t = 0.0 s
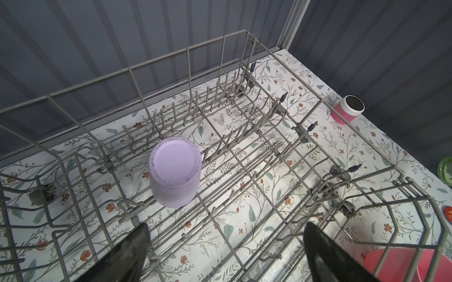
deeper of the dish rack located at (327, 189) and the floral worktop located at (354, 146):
The floral worktop
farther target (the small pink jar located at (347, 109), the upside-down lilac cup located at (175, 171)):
The small pink jar
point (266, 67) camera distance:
572 millimetres
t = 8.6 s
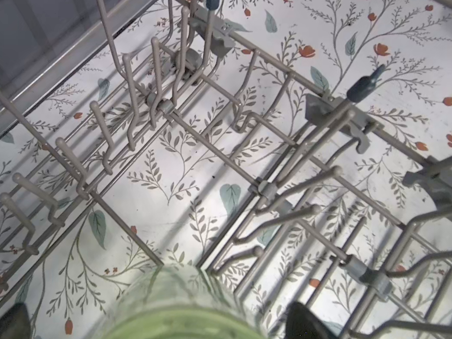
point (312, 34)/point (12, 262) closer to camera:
Point (12, 262)
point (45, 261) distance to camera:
222 millimetres
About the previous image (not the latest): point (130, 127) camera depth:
391 millimetres
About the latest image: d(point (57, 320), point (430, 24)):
455 millimetres
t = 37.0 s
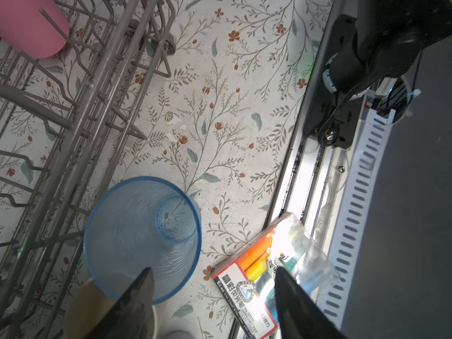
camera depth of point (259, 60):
307 millimetres
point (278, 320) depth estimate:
88 millimetres
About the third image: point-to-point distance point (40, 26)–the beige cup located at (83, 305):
292 millimetres
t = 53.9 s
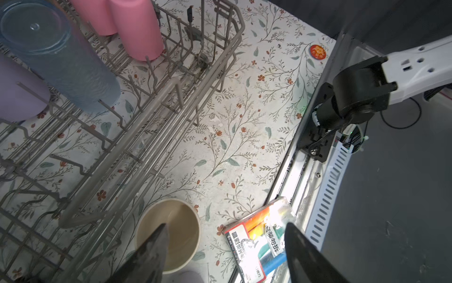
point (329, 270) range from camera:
61 millimetres
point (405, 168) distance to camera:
383 millimetres
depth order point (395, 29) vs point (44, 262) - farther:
Point (395, 29)
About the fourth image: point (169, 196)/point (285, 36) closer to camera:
Point (169, 196)
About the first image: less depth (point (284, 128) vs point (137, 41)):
Point (137, 41)
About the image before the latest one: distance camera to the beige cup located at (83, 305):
154 millimetres
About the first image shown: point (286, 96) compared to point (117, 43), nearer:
Point (117, 43)
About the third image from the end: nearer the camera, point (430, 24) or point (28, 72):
Point (28, 72)
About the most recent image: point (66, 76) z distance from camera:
207 millimetres
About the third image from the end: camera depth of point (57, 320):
212 millimetres
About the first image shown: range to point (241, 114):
459 millimetres
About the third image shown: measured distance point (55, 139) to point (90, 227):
226 millimetres
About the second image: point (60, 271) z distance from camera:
223 millimetres
